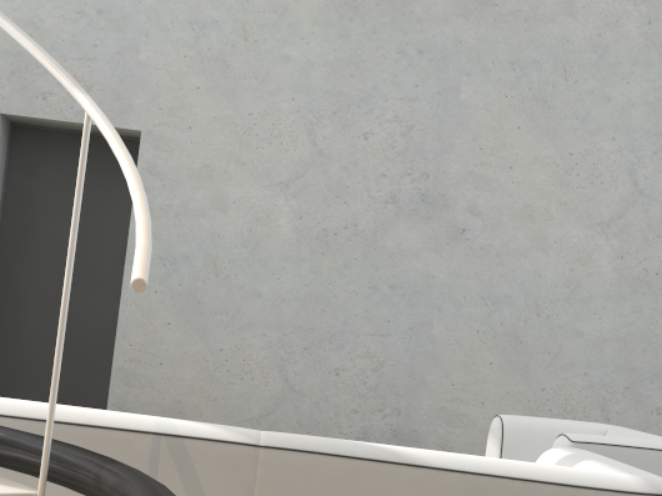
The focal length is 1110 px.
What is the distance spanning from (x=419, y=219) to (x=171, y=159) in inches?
63.2

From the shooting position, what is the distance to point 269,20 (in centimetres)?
706

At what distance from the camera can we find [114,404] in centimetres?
684

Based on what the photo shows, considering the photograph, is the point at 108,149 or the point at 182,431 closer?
the point at 182,431

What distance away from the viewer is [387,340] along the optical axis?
7029 mm

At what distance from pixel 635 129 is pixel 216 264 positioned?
2.78m

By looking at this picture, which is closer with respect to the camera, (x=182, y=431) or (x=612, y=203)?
(x=182, y=431)

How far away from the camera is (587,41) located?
7.25 metres

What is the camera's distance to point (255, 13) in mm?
7052

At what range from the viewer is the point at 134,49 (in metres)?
6.97

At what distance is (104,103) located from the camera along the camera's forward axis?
22.7 feet

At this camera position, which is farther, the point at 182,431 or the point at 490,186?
the point at 490,186

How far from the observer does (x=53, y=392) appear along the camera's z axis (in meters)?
2.44

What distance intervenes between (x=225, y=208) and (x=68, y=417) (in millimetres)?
3865

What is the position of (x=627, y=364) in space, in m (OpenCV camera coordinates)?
(1.86, 0.74, 7.17)

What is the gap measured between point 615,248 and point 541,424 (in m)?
2.02

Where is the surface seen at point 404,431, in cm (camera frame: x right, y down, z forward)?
(46, 116, 701)

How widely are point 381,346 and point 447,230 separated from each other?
0.84 m

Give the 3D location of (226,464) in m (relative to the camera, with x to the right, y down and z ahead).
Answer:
(-0.30, 0.63, 3.21)

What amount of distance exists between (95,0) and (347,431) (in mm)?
3152

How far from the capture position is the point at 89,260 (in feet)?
23.7
